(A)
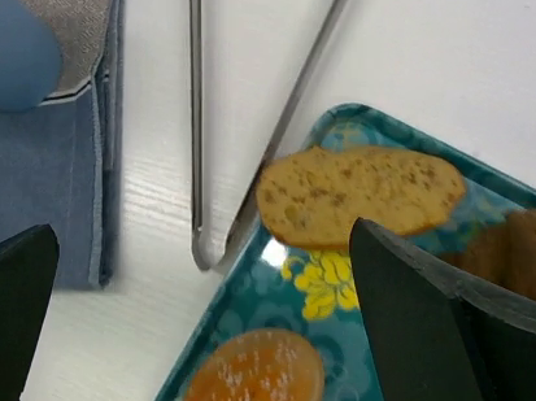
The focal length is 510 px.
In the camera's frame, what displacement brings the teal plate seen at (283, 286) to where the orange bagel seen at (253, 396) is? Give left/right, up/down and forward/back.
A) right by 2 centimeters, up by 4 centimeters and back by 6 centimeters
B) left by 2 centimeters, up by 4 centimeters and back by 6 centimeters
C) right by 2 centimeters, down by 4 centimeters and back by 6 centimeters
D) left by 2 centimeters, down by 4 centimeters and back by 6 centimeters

D

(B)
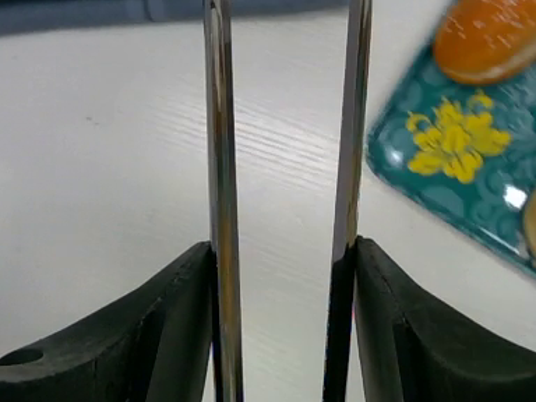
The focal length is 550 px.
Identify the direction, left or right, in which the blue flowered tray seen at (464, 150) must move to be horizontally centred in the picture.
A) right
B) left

B

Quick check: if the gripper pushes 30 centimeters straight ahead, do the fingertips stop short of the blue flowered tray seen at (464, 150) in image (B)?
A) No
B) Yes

A

